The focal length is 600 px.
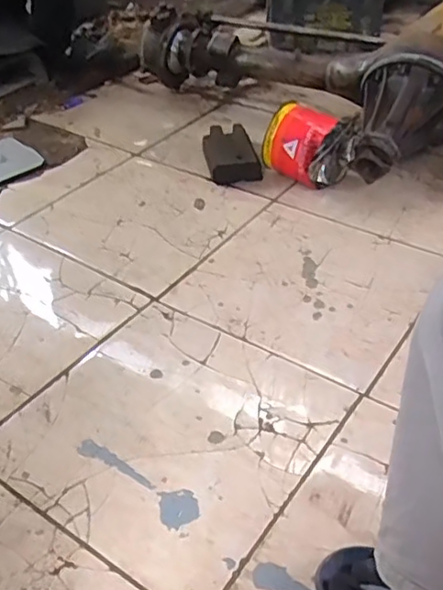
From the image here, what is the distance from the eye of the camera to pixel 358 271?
112.5 cm

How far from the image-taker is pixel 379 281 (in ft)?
3.605

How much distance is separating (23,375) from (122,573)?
0.372m

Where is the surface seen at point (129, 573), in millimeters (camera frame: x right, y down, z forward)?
(-107, 326, 690)

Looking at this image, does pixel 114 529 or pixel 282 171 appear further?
pixel 282 171

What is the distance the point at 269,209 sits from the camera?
1310 millimetres

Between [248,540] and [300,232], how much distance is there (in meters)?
0.689

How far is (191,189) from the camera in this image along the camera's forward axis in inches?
53.24

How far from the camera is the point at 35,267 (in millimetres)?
1143

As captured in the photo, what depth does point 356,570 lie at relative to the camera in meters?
0.654

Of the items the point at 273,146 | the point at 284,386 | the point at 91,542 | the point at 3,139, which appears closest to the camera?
the point at 91,542

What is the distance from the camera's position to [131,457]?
81.4 centimetres

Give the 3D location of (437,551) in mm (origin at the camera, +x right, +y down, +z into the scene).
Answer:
(173, 206, 475)

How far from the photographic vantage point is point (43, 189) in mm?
1351

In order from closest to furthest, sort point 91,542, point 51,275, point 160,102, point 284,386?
point 91,542 < point 284,386 < point 51,275 < point 160,102

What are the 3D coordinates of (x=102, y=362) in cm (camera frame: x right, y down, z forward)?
(-19.1, 10.8, 95.5)

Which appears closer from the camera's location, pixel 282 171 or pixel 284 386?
pixel 284 386

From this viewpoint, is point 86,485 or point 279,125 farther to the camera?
point 279,125

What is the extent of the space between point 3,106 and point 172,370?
1105 millimetres

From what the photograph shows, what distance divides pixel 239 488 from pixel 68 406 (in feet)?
0.953

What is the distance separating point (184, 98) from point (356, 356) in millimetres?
1116

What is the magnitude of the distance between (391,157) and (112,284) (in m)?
0.679

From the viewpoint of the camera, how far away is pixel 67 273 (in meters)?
1.151
